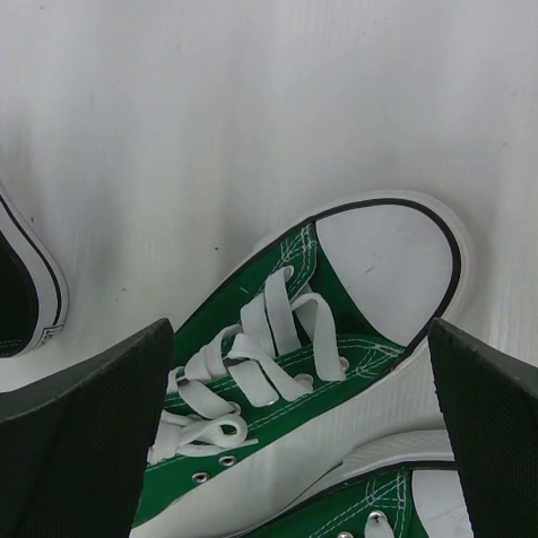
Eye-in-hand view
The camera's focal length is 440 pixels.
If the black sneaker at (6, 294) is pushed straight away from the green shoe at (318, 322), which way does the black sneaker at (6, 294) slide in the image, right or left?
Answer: left
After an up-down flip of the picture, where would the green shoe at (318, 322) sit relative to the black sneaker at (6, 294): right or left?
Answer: right
